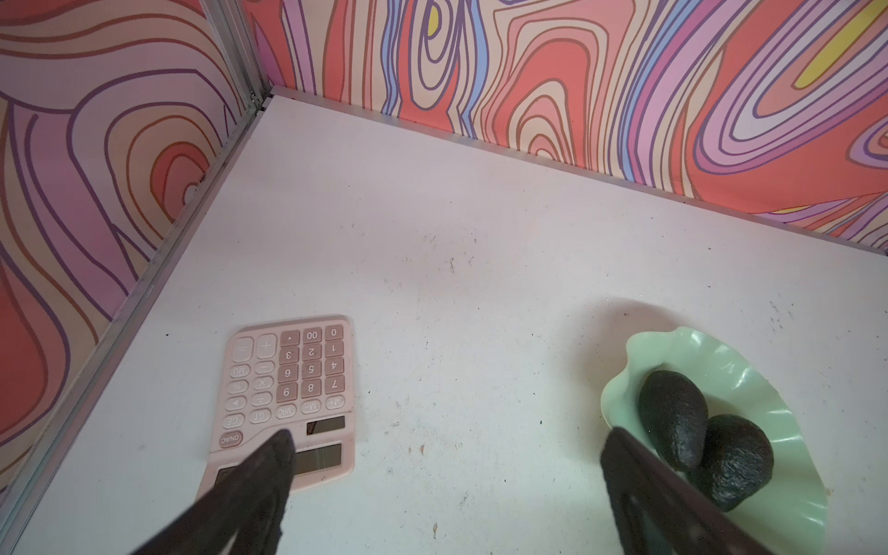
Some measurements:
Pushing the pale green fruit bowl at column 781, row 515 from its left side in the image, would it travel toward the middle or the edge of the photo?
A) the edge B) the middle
A)
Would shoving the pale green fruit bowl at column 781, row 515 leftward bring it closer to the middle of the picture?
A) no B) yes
B)
